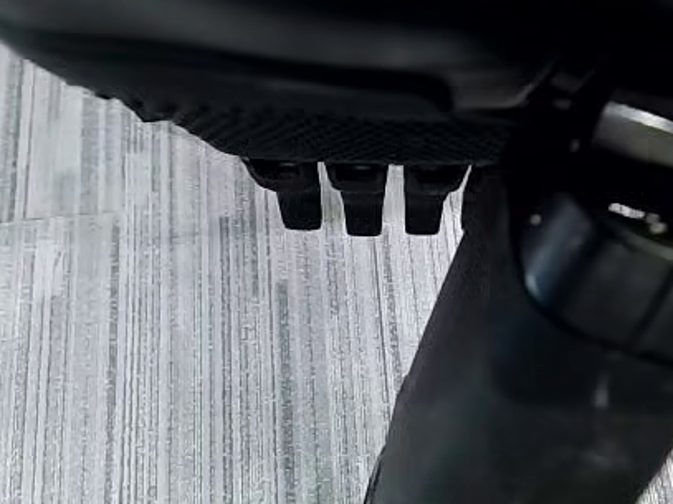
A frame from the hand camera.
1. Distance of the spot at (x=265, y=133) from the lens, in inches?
3.1 in
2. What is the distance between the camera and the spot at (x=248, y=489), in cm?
57.3 cm
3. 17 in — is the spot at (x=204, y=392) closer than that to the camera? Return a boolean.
False
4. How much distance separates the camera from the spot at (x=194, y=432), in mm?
604 mm
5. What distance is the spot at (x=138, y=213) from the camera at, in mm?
701 mm
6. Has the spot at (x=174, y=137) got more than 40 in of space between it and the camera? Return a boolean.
False
